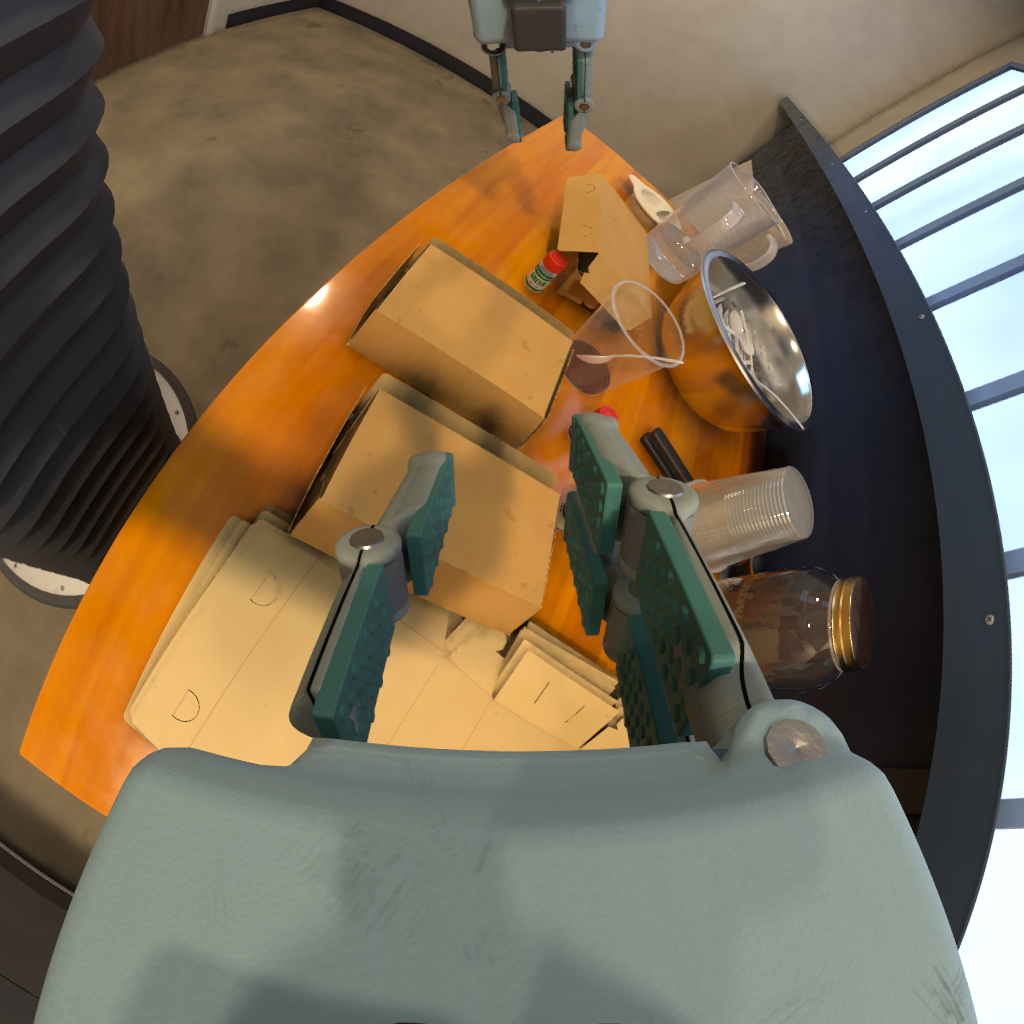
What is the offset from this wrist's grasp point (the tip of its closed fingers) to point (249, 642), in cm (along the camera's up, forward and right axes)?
(-8.3, 12.0, -16.4)

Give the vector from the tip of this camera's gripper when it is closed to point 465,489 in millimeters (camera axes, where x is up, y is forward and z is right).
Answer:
(13, 168, -30)

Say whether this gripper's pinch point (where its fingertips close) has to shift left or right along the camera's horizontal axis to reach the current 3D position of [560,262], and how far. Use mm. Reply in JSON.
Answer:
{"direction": "right", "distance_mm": 49}

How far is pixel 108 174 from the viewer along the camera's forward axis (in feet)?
2.574

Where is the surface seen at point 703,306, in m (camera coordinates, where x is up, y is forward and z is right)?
(0.226, 0.447, 0.211)

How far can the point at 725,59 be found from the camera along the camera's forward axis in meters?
1.216

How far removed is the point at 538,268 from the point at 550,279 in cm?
1.7

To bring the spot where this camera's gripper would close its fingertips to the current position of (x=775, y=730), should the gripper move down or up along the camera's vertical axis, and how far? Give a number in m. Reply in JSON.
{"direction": "down", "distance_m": 0.025}

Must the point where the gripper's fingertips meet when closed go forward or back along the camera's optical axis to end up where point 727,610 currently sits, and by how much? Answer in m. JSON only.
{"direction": "back", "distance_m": 0.071}

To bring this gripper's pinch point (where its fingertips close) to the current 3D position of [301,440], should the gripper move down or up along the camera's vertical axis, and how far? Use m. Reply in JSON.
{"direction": "up", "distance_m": 0.050}

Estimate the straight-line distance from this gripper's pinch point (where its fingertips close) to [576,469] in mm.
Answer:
22

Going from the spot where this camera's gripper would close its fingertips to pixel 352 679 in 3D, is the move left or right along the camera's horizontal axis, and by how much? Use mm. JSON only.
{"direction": "left", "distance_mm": 25}

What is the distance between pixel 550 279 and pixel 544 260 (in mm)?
22

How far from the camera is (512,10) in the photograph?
0.494 ft

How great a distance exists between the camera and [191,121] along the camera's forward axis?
950mm

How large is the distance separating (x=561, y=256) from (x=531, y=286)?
0.153ft

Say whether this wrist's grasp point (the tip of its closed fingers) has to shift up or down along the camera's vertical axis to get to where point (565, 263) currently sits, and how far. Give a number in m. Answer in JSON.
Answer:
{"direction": "up", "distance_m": 0.249}

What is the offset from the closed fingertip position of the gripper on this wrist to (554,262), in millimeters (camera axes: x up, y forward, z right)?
(245, 282, 42)

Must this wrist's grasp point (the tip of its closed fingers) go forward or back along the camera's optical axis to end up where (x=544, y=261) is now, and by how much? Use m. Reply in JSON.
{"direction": "forward", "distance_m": 0.290}

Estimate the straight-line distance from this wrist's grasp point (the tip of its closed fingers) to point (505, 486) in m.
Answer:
0.190
